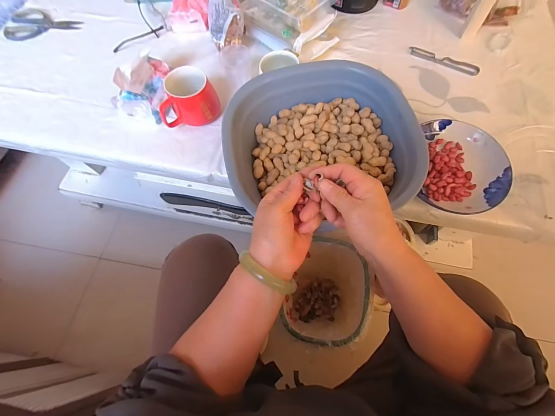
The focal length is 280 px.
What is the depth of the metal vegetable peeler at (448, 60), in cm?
65.3
